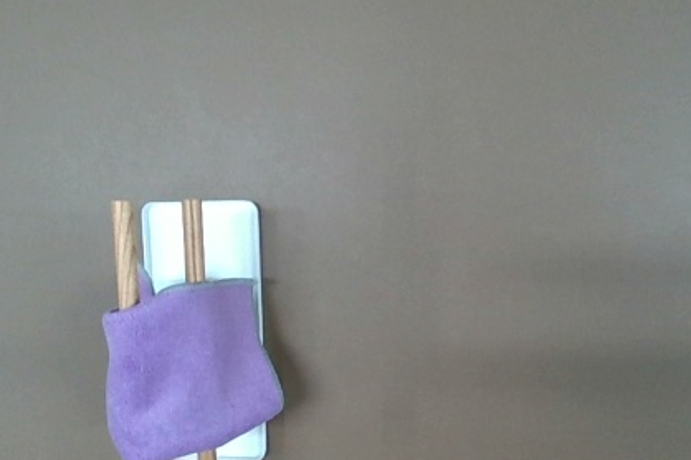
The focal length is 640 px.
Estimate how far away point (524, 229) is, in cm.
55.5
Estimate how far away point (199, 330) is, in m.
0.474
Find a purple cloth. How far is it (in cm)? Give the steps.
Pixel: (192, 383)
Edge pixels: (164, 289), (205, 448)
Size in pixels = √((205 - 164)² + (448 - 289)²) = 164 px
Physical size ≈ 12.4 cm
Distance = focal length · physical size / size in pixels = 640 · 12.4 / 164 = 48.4 cm
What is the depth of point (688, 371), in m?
0.557
